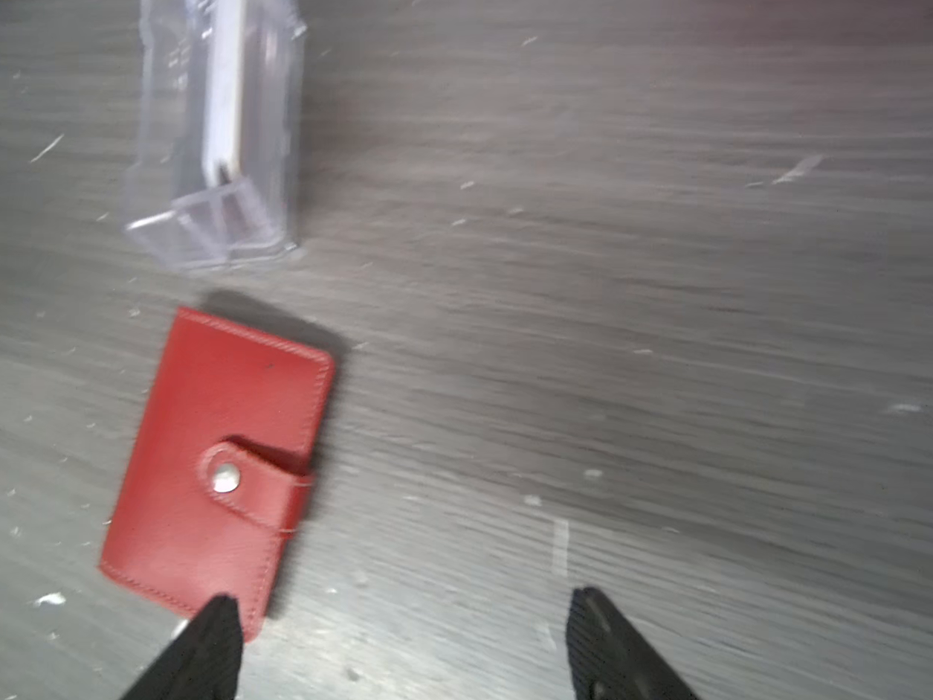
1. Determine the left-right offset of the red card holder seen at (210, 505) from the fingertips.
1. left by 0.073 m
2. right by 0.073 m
1
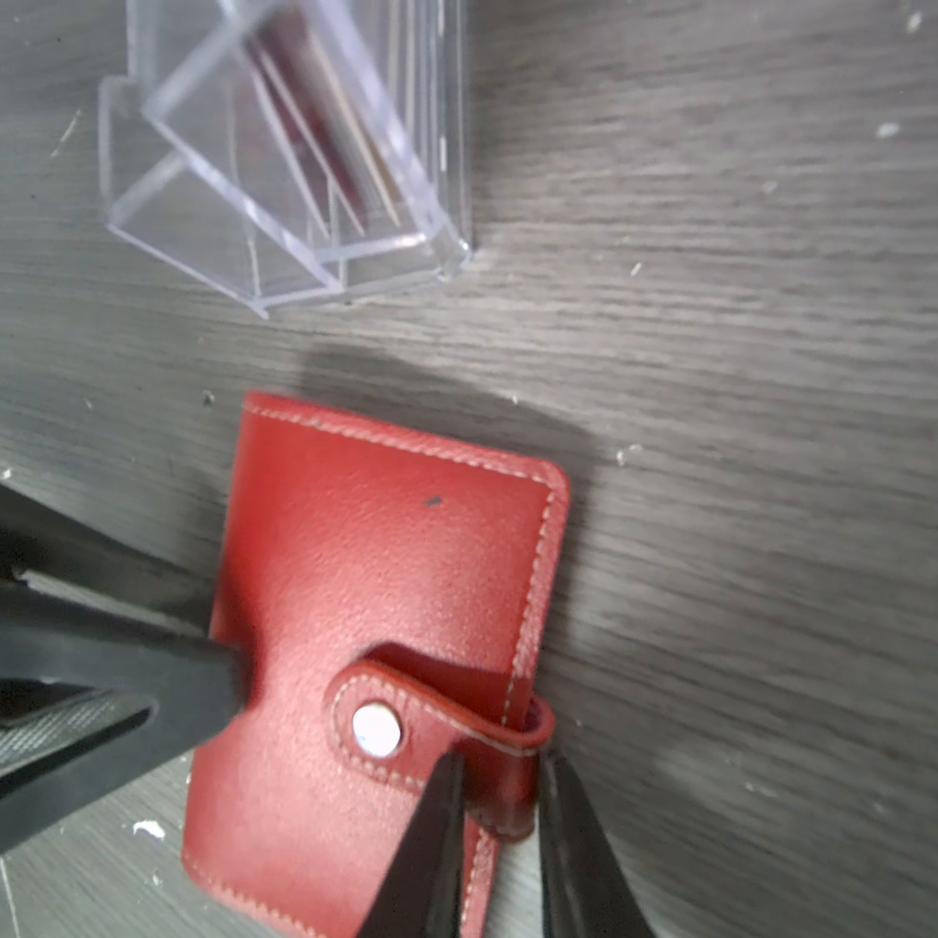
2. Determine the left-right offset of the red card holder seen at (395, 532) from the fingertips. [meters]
Left by 0.019 m.
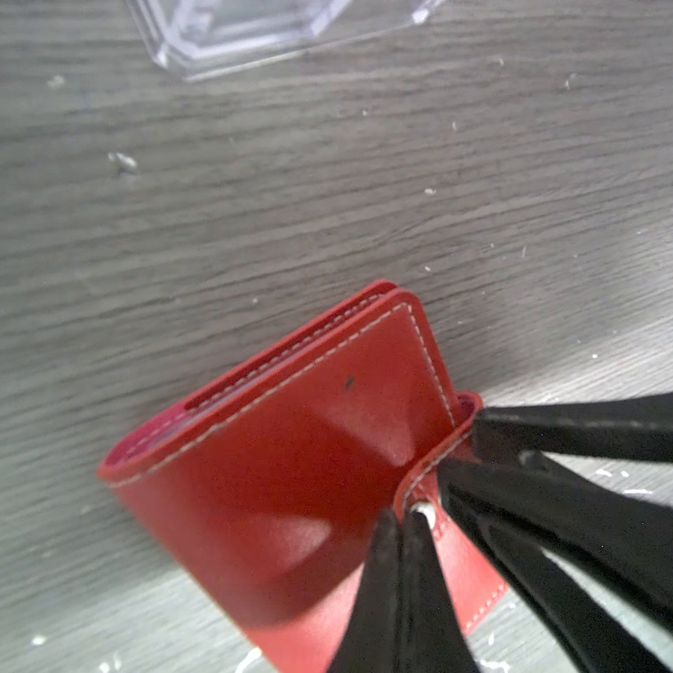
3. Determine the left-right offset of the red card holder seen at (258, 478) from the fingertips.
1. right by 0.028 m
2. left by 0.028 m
2
